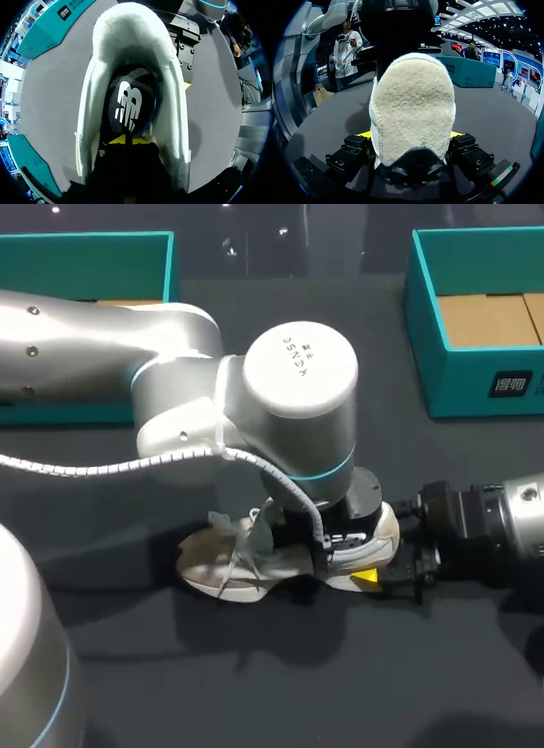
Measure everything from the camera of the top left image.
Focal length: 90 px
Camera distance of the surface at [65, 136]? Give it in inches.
Seen from the camera, the surface at [65, 136] lies at a depth of 5.7 in.

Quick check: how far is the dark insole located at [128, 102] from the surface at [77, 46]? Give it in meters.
The distance from the dark insole located at [128, 102] to the surface at [77, 46] is 0.201 m.

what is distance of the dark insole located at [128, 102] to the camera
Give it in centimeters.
The distance between the lens and the dark insole located at [128, 102] is 10.2 cm.

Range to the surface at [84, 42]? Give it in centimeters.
In this image, the depth of the surface at [84, 42] is roughly 16.2 cm.

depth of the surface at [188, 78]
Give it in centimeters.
The distance between the lens and the surface at [188, 78] is 8.1 cm.

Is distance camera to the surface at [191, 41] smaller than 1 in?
no

